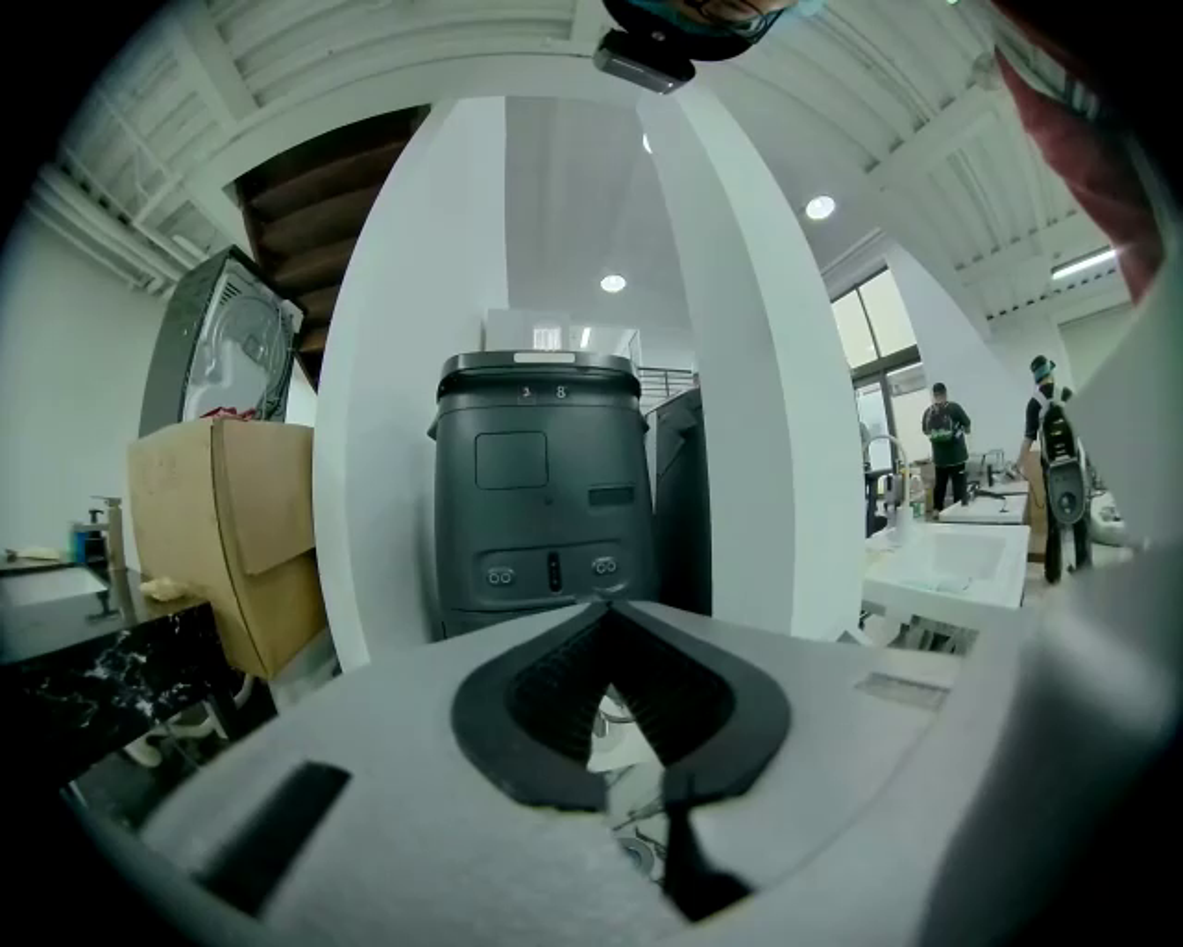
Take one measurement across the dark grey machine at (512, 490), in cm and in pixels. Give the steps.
True span ≈ 50.0 cm
Endpoints: (436, 495), (648, 483)
Span in the image = √((648 - 436)² + (495 - 483)²) = 212 px
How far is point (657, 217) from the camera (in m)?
3.69
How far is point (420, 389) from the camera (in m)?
0.78
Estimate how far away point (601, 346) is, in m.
5.91
